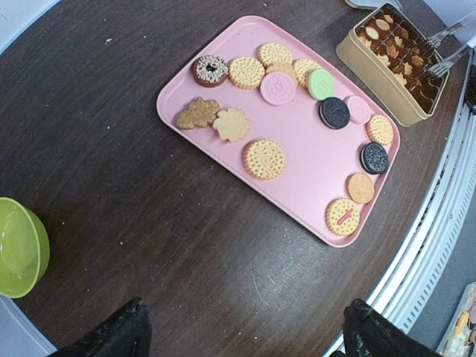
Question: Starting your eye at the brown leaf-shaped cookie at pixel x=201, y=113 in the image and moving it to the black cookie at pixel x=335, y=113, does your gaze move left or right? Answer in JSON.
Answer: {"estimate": "right"}

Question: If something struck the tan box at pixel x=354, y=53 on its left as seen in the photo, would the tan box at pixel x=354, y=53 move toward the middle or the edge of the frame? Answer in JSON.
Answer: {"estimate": "the edge"}

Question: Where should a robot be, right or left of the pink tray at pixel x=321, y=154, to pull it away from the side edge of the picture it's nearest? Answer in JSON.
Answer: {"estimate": "left"}

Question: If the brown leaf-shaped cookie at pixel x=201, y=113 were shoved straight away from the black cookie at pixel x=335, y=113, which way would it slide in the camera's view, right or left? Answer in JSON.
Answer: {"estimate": "left"}

